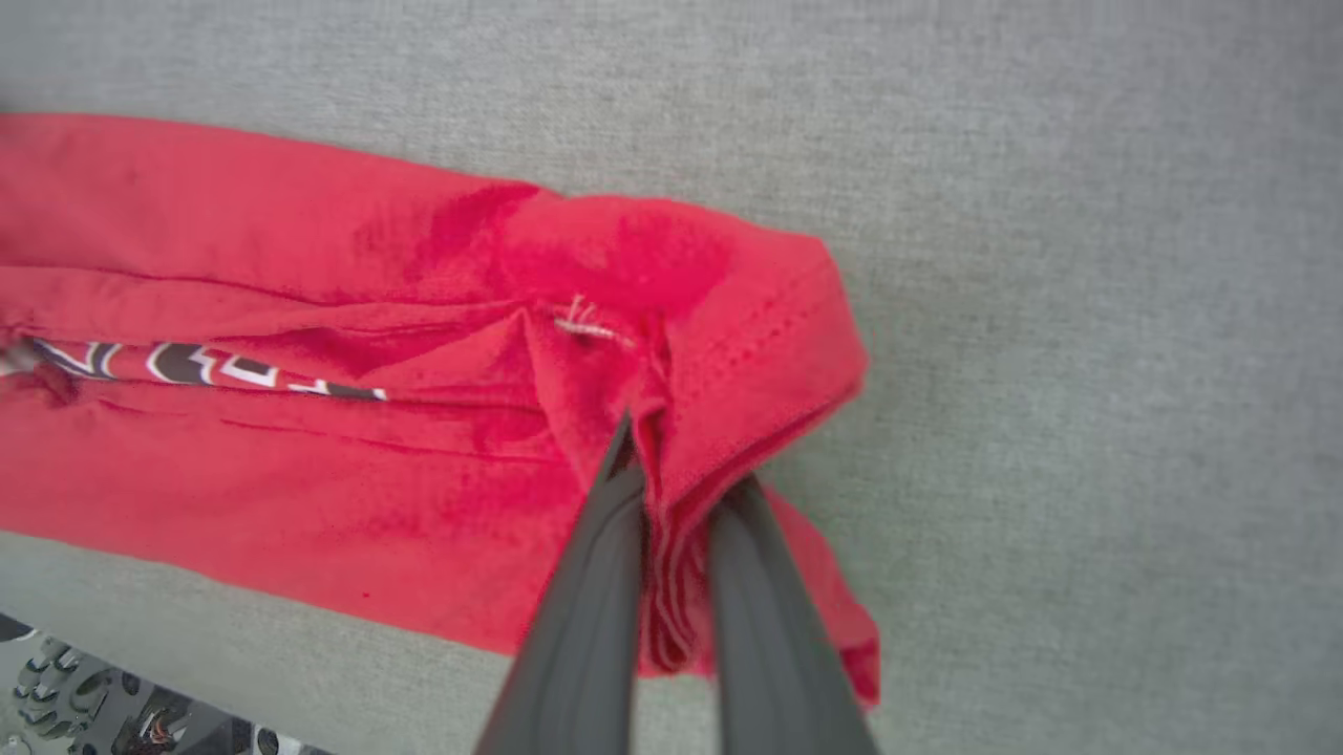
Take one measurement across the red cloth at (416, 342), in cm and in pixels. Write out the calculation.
Physical span ≈ 13.9 cm
Endpoints: (371, 620), (444, 170)
Span in the image = sqrt((444 - 371)^2 + (620 - 170)^2) = 456 px
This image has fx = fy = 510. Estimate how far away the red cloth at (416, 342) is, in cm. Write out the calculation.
Distance = focal length * physical span / span in the image = 510 * 13.9 / 456 = 15.5 cm
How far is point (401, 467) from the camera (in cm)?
14.9
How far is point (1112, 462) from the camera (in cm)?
12.2
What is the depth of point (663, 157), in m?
0.14
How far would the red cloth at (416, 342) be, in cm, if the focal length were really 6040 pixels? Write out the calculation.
Distance = focal length * physical span / span in the image = 6040 * 13.9 / 456 = 184.1 cm
